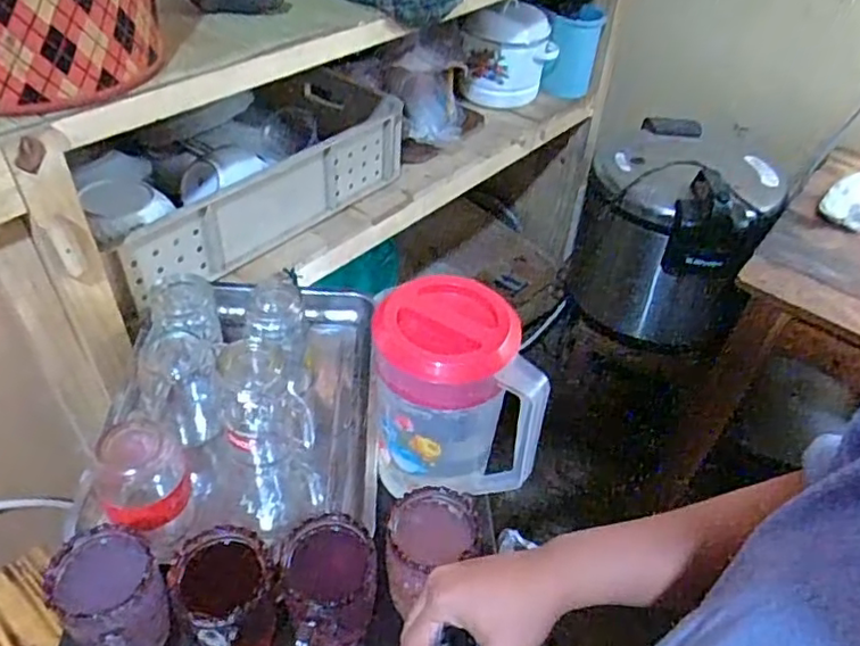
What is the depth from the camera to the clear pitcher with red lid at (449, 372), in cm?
64.0
